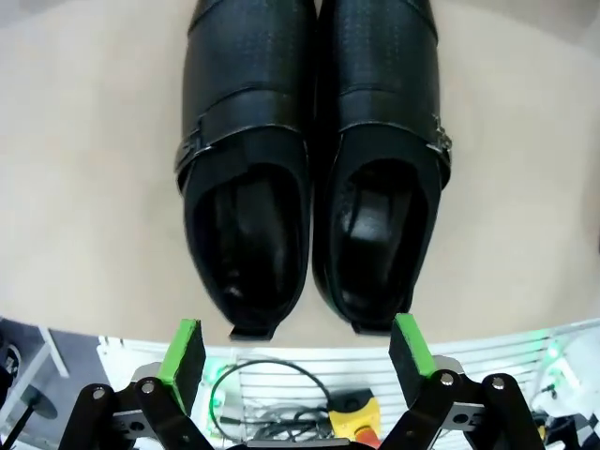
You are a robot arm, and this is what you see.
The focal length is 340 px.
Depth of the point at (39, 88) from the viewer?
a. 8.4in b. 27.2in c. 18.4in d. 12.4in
a
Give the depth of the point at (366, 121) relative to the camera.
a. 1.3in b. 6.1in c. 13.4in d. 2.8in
b
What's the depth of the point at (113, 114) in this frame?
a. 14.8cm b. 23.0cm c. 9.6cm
b
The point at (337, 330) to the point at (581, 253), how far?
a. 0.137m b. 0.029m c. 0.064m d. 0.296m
d
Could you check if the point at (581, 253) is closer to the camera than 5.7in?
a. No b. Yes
a
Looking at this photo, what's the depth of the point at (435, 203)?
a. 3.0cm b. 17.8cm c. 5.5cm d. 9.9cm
b
